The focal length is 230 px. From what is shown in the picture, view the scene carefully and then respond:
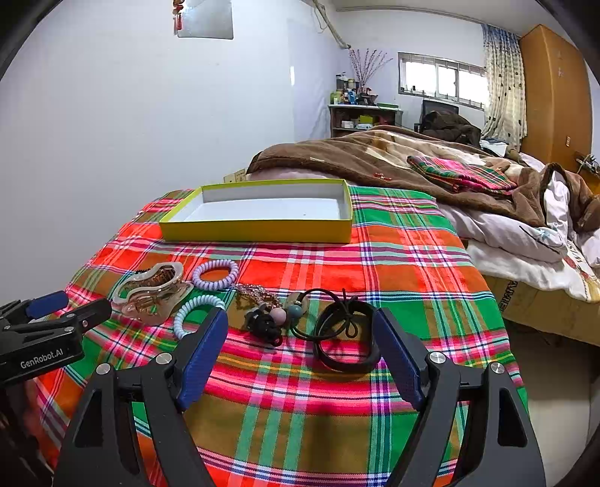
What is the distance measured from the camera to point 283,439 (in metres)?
0.111

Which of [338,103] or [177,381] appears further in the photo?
[338,103]

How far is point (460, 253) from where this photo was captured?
0.250m

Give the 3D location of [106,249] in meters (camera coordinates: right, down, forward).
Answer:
(-0.339, -0.003, 0.305)

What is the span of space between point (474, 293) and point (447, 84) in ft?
9.254

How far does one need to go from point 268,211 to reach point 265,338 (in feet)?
0.793

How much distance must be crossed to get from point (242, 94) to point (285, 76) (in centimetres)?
50.7

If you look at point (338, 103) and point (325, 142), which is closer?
point (325, 142)

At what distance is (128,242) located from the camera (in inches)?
12.31

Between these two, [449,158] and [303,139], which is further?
[303,139]

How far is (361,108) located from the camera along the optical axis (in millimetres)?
1968

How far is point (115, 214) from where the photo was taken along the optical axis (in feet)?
2.495

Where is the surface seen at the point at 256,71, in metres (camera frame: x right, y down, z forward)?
(-0.274, -1.182, 1.163)

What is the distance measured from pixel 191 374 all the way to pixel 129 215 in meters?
1.067

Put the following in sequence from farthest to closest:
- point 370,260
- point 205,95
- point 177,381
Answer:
point 205,95 > point 370,260 > point 177,381

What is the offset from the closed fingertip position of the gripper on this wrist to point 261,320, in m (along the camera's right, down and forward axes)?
(-0.030, 0.018, 0.044)

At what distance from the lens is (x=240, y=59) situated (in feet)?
3.346

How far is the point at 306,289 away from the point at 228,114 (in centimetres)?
129.8

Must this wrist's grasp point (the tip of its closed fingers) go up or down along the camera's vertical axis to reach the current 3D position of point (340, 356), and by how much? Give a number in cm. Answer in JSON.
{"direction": "down", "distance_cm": 4.4}

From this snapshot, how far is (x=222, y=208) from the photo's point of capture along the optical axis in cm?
39.8

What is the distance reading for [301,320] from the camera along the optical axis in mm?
194

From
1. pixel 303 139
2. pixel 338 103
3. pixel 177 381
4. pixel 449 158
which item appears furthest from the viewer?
pixel 338 103

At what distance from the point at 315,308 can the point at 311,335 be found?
0.040 m

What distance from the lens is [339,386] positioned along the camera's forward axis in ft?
0.465

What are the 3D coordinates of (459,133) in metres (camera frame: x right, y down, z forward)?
(1.568, -1.141, 1.608)

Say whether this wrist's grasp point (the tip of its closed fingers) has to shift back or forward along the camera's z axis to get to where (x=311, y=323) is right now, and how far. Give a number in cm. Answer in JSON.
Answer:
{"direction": "forward", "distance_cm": 6.2}

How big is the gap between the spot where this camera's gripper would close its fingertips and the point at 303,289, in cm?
9.4
